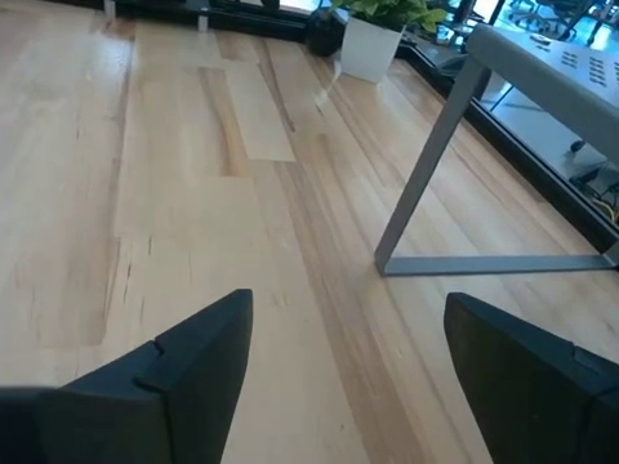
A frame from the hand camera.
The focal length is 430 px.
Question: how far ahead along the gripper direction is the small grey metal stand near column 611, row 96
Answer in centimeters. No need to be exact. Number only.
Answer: 5

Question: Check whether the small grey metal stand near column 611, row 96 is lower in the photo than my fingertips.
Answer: no

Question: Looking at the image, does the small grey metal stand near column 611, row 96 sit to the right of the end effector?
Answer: yes

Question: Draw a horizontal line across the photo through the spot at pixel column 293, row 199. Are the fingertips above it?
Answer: no

